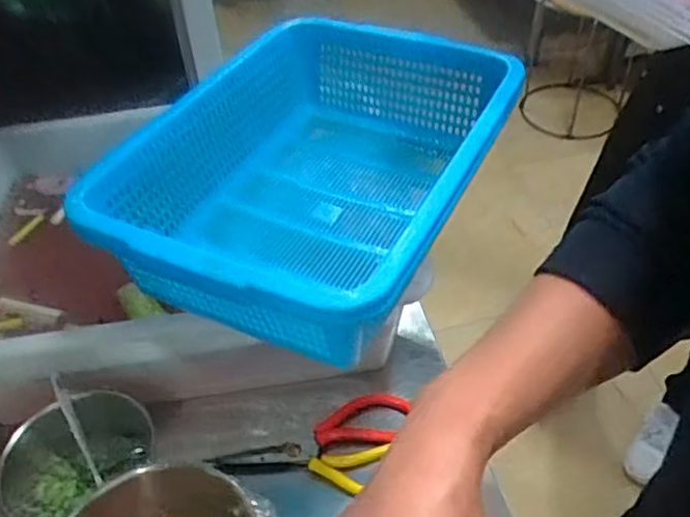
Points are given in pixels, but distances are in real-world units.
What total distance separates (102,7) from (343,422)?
0.521 metres

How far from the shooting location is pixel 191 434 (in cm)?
70.4

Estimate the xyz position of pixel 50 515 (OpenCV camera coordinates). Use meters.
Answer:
(-0.257, 0.225, 0.583)

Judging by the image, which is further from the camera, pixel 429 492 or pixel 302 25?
pixel 302 25

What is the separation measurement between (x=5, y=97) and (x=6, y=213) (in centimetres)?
14.1

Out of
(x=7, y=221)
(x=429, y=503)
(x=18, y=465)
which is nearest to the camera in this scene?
(x=429, y=503)

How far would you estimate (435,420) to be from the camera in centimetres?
35.6

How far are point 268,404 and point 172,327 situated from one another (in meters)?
0.167

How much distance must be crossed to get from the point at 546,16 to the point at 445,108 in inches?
87.05

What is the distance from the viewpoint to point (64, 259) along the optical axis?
0.745m

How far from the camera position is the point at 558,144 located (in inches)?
96.26

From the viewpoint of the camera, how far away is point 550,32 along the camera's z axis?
8.657 feet

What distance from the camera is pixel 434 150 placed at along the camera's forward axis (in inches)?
27.66

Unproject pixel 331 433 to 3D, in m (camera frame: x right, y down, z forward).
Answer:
(-0.013, 0.170, 0.646)

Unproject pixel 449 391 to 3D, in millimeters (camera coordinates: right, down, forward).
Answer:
(58, 73, 367)

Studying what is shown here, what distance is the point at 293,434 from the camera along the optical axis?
734 mm

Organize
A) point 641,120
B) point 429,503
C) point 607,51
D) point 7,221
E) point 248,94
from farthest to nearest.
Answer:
point 607,51 > point 641,120 > point 7,221 > point 248,94 > point 429,503

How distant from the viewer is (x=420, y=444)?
347mm

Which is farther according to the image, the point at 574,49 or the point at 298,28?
the point at 574,49

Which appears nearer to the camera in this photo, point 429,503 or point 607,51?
point 429,503

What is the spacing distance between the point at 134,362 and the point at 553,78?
242.0cm

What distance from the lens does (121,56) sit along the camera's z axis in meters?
0.794

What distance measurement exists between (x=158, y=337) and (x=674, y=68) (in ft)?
2.483
